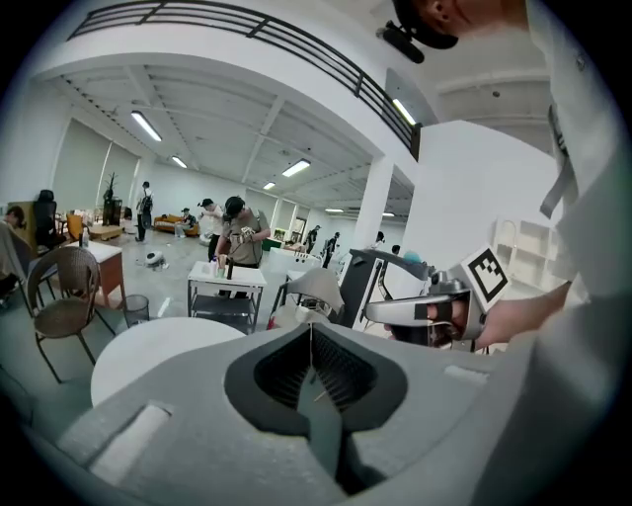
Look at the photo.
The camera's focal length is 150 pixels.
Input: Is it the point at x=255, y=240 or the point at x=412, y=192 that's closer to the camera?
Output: The point at x=255, y=240
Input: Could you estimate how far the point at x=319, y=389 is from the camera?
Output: ~0.9 m
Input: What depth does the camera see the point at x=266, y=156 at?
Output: ~3.2 m
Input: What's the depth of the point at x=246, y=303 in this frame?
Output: ~1.6 m
